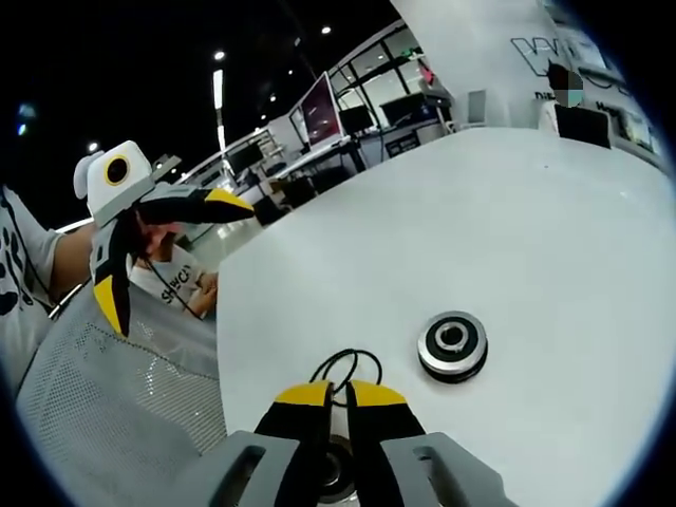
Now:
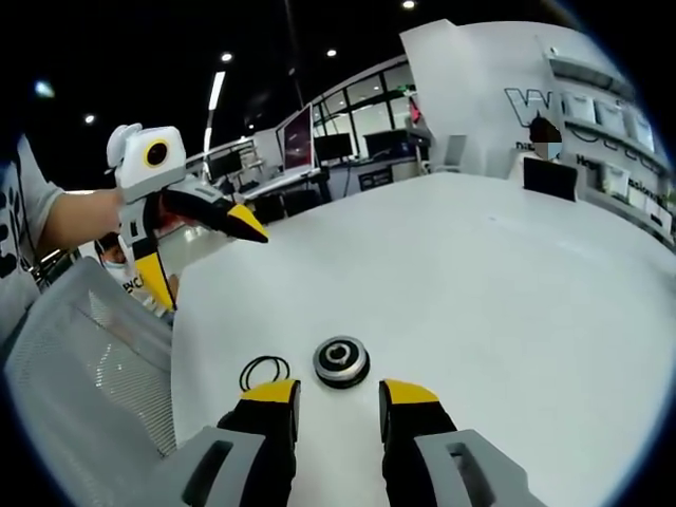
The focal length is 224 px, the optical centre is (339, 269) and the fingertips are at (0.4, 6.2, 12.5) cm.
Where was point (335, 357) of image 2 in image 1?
[448, 342]
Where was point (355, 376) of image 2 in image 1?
[473, 366]
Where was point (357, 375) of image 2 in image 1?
[476, 364]
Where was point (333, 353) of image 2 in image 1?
[444, 336]
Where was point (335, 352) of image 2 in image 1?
[447, 334]
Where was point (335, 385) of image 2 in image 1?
[446, 378]
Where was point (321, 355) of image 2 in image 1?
[429, 339]
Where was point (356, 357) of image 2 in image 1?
[476, 341]
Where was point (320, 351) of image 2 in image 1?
[426, 334]
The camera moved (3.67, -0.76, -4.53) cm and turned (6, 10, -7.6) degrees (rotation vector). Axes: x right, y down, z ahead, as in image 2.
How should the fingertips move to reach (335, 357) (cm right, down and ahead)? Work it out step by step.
Match in image 1: (448, 342)
Lens distortion: too large to triangulate
Depth ≈ 16.1 cm
Right of the camera ≈ -0.3 cm
Down from the camera ≈ 6.7 cm
From the fingertips = (right, down, depth) - fingertips = (-0.3, 6.7, 16.1) - (0.4, 6.2, 12.5) = (-0.7, 0.5, 3.6) cm
Is that point where the fingertips would close? no
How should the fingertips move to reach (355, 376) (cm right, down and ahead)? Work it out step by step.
Match in image 1: (473, 366)
Lens distortion: too large to triangulate
Depth ≈ 15.1 cm
Right of the camera ≈ 1.2 cm
Down from the camera ≈ 7.8 cm
From the fingertips = (right, down, depth) - fingertips = (1.2, 7.8, 15.1) - (0.4, 6.2, 12.5) = (0.8, 1.6, 2.6) cm
Is that point where the fingertips would close? no
